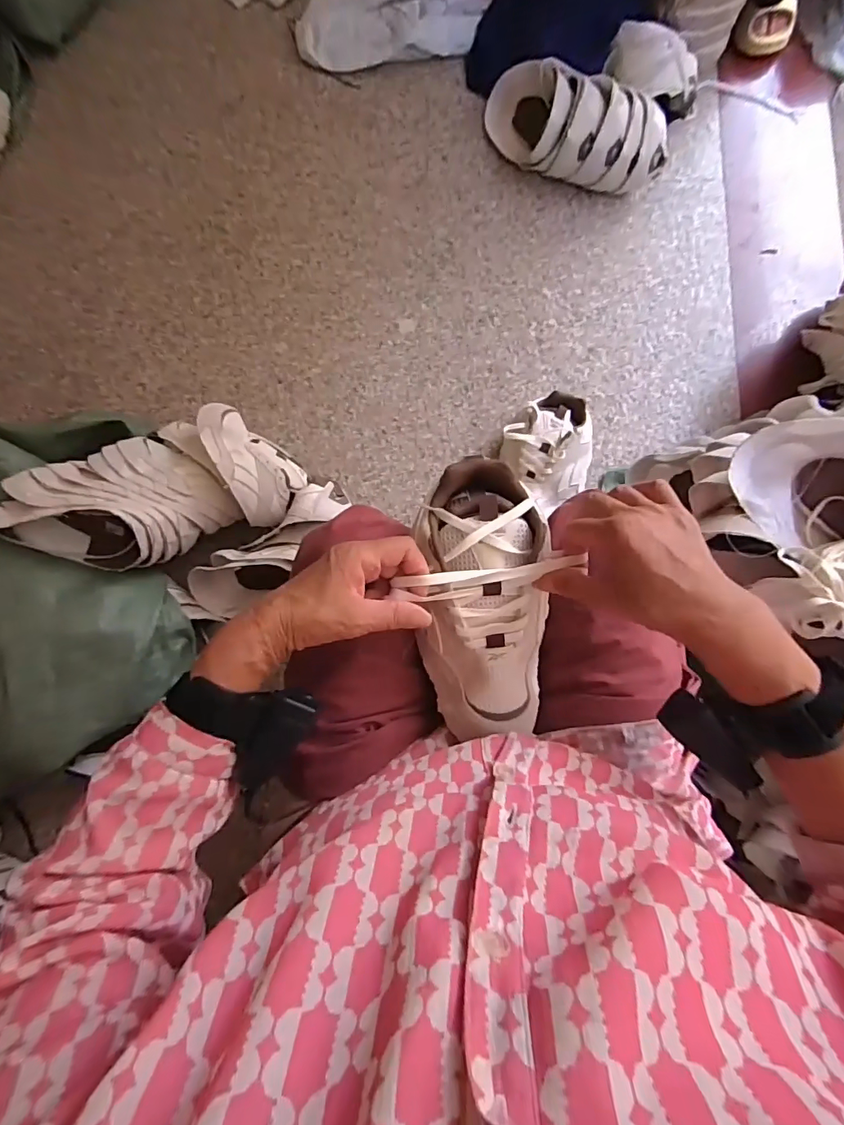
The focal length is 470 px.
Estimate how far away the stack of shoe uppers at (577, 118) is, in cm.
91.0
